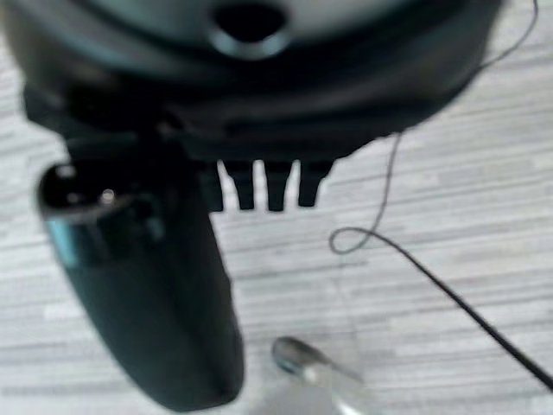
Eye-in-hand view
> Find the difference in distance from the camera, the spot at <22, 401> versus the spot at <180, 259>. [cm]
Looks like 62.3 cm.
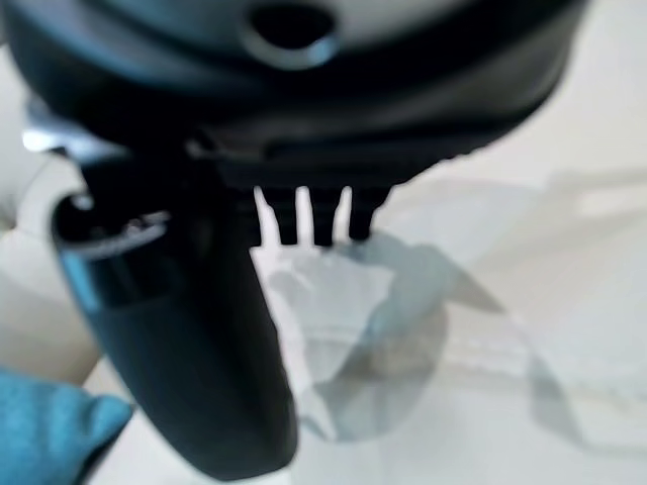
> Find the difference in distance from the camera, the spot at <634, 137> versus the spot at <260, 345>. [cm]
Looks like 7.4 cm.
